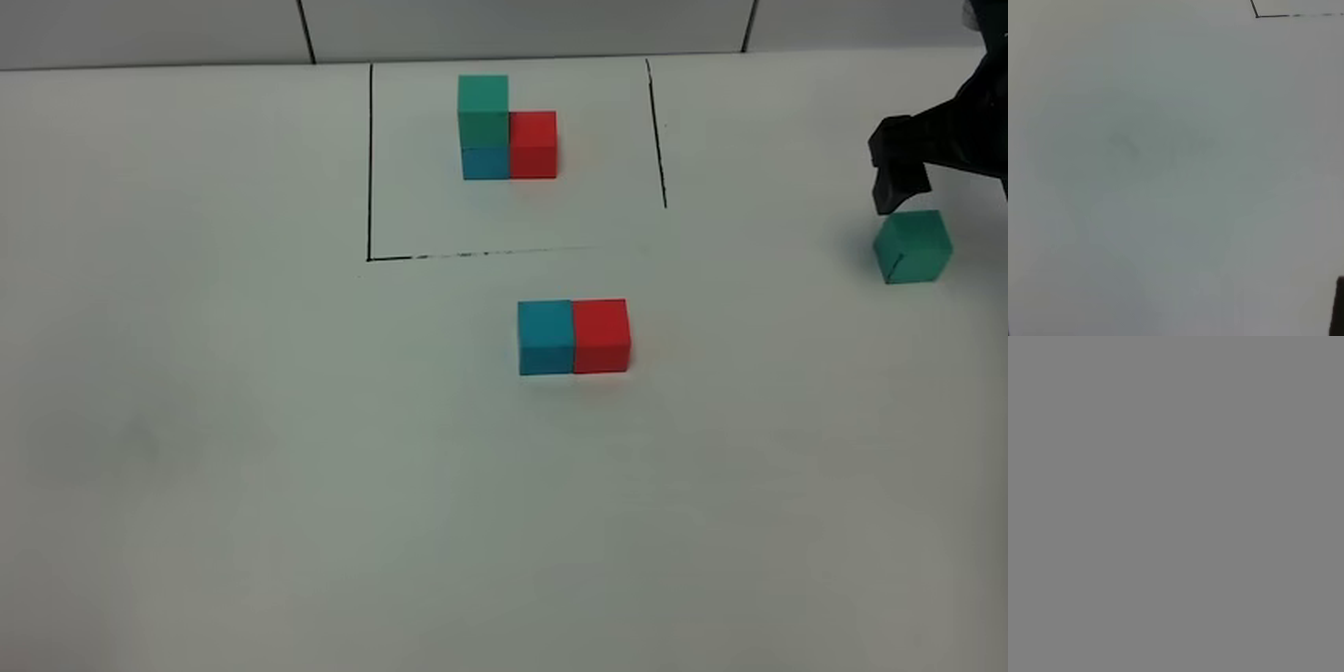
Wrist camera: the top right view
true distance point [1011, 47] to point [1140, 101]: 6 inches
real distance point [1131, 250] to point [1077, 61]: 8 inches
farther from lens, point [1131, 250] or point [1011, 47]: point [1011, 47]
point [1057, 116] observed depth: 14 inches
